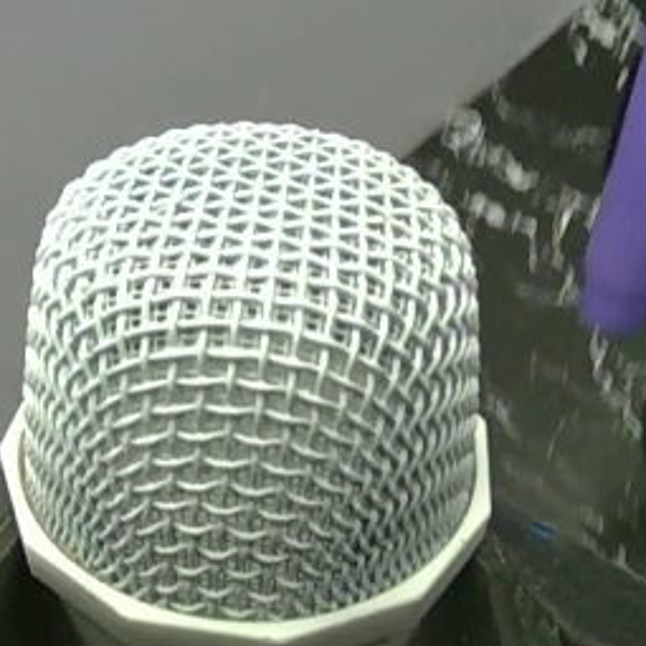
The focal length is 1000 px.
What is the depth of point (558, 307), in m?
0.629
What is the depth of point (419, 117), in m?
0.725
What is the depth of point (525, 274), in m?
0.649
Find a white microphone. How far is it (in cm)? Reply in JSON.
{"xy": [247, 439], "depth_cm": 8.8}
